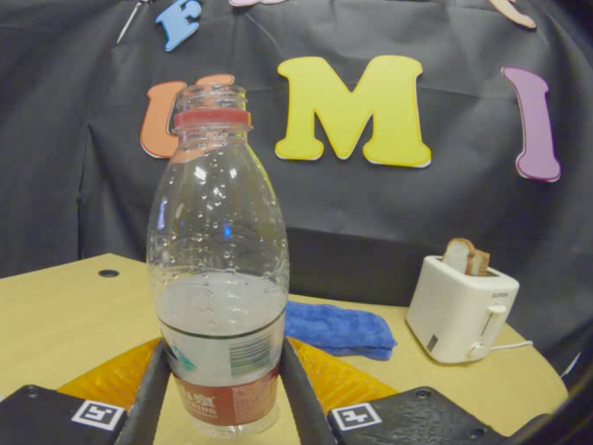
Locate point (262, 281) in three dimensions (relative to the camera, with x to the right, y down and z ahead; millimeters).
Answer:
(-13, 26, 109)

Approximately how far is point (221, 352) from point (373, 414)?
6.8 cm

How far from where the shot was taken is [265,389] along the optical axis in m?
0.123

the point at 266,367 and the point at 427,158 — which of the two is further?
the point at 427,158

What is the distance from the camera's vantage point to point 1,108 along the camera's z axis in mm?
566

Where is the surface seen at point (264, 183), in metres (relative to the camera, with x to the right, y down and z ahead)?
(-0.012, -0.018, 0.115)

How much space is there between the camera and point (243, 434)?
0.399 ft

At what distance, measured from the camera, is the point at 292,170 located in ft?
2.182

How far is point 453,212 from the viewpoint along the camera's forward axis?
1.879 ft

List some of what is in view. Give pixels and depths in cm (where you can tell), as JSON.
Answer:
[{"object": "clear water bottle", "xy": [219, 248]}, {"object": "white toaster", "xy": [458, 308], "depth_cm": 37.2}]

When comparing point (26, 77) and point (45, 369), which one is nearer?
point (45, 369)

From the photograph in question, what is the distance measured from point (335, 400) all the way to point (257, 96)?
74.4 centimetres

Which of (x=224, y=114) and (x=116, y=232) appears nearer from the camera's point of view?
(x=224, y=114)

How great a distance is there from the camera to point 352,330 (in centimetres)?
43.4

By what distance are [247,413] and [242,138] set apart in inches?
6.09

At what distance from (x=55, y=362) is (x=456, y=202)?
2.582 ft

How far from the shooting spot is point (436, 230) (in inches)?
23.18

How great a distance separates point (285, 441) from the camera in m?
0.200
